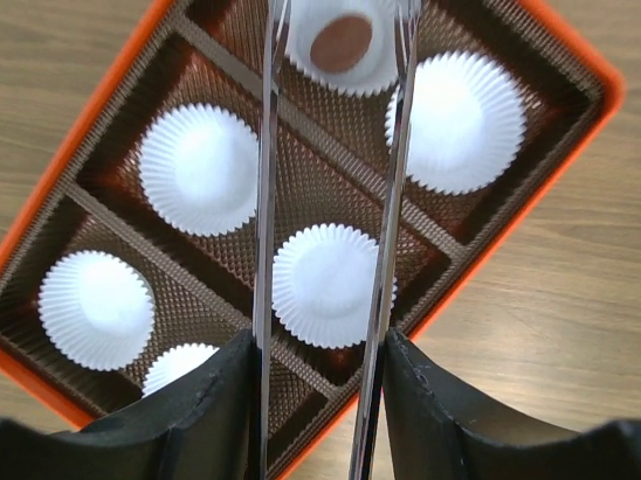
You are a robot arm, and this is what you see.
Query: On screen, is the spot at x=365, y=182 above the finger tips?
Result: yep
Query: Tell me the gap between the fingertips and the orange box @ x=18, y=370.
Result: 8.2 in
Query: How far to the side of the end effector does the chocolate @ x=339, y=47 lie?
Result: right 0.4 in
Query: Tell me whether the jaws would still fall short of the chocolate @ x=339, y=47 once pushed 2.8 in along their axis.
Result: yep
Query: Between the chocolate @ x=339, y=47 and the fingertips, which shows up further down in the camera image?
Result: the fingertips
